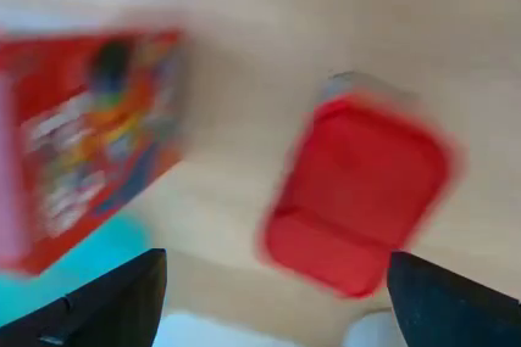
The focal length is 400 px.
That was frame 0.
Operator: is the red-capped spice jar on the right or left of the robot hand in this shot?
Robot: Right
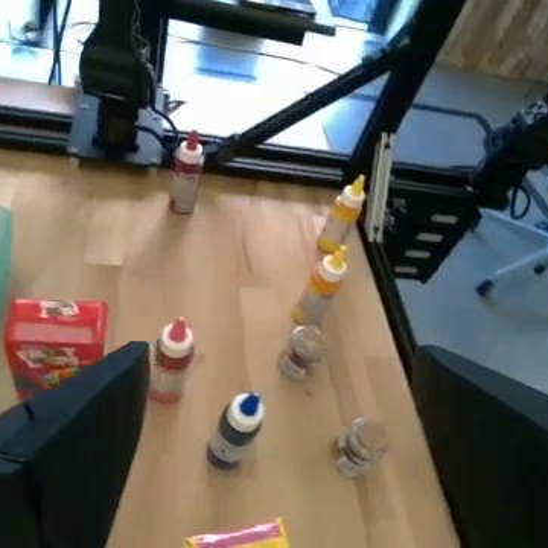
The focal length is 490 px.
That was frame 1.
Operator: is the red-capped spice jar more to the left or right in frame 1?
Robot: Left
